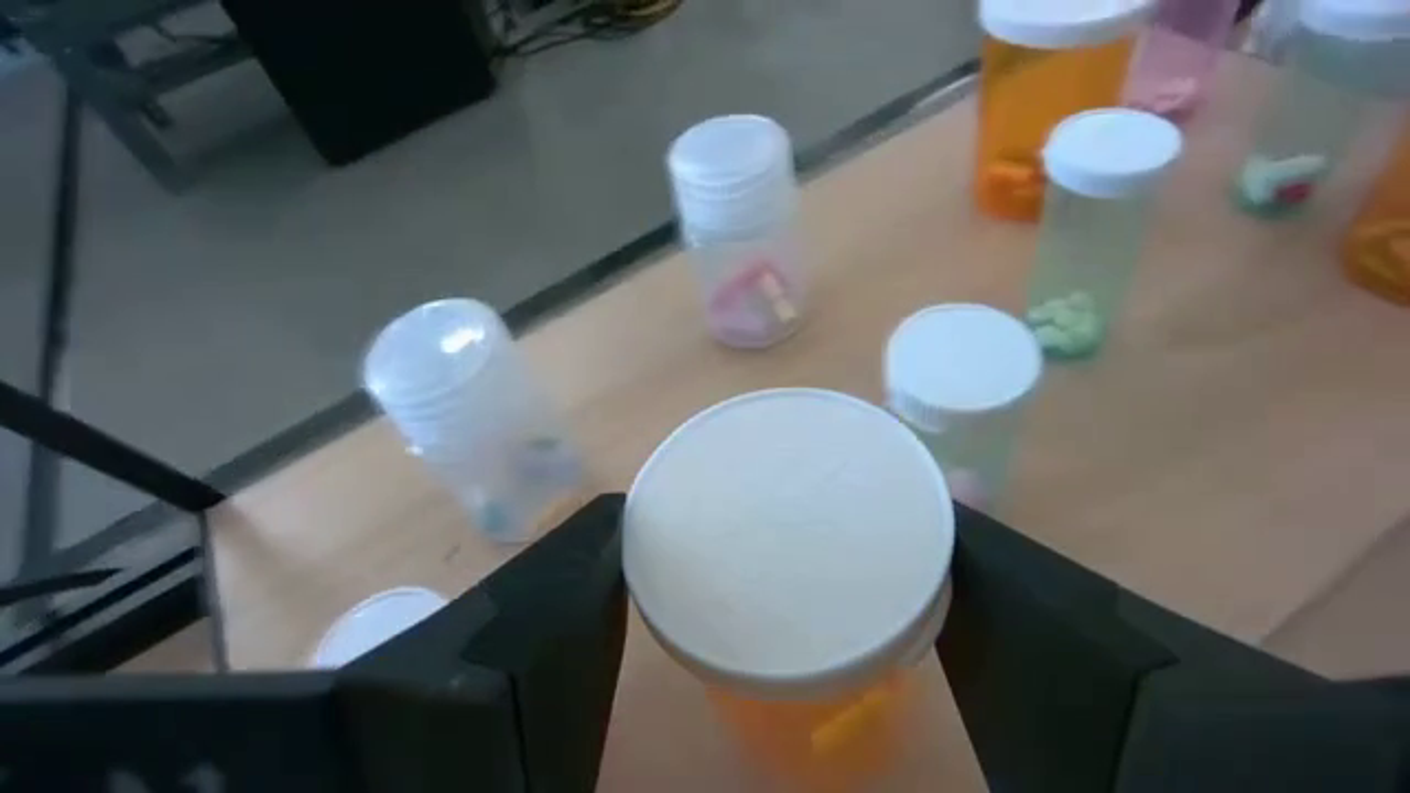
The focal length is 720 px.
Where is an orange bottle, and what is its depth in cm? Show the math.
Position in the image: (794, 584)
Endpoints: (631, 590), (948, 590)
Size in pixels = 948 - 631 = 317 px
Real size ~ 3.8 cm
Distance = focal length * real size / size in pixels = 720 * 3.8 / 317 = 8.6 cm
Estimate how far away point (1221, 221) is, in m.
0.231
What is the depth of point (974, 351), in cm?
14.3
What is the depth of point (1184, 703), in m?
0.054
